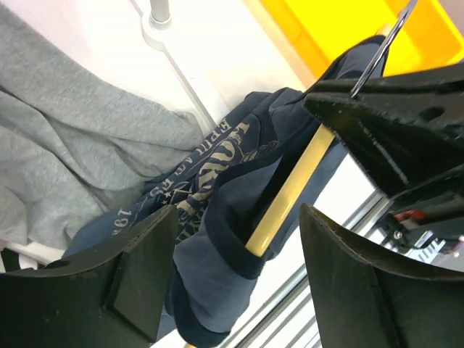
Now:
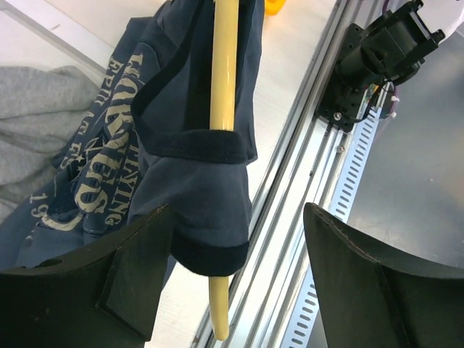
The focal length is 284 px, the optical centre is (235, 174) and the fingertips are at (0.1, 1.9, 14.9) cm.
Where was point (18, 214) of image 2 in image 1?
[105, 219]
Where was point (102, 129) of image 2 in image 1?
[194, 176]
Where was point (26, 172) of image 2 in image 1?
[124, 185]
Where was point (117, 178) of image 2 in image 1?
[188, 221]
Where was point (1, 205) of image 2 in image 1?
[96, 205]
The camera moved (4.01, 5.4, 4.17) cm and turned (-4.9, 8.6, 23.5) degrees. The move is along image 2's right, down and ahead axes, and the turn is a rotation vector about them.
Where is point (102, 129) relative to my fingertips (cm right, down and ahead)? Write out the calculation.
In image 1: (194, 176)
Lens distortion: small
Corrected for the turn = (194, 176) rotated by (4.9, -8.6, -23.5) degrees = (150, 178)
Disparity in y = 178 - 129 = 49 px
Pixels from centre = 178 - 174 = 4 px
Depth = (focal length · move down - pixels from centre · move ahead) / disparity = (284 · 5.4 - 4 · 4.17) / 49 = (1533.6 - 16.68) / 49 = 1516.92 / 49 = 31.0 cm
Right of the camera ≈ -14.7 cm
Down from the camera ≈ -4.9 cm
From the fingertips = (right, down, depth) - fingertips = (-14.7, -4.9, 31.0) - (0.1, 1.9, 14.9) = (-14.8, -6.8, 16.1) cm
Between the fingers? no
